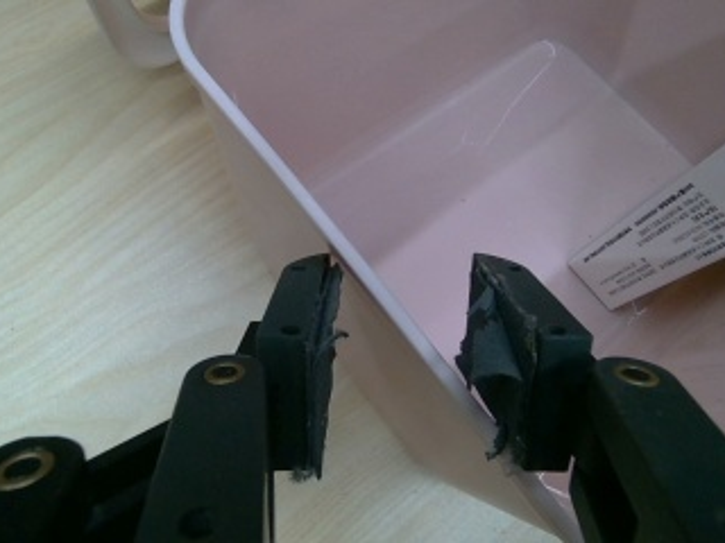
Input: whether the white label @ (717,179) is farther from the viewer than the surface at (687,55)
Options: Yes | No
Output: No
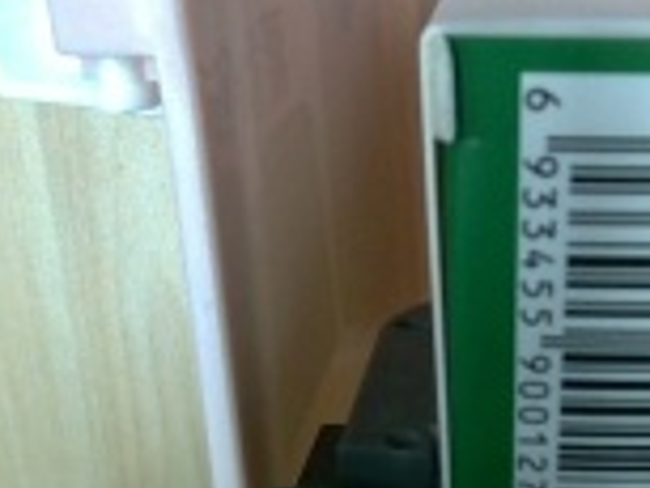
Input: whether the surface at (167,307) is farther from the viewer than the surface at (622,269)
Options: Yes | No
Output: Yes
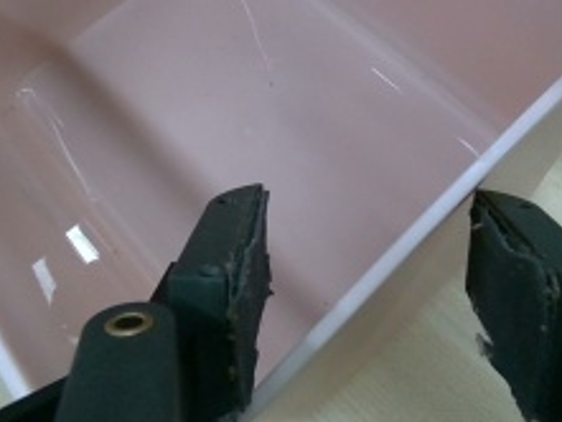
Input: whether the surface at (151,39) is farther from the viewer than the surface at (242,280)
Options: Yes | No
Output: Yes
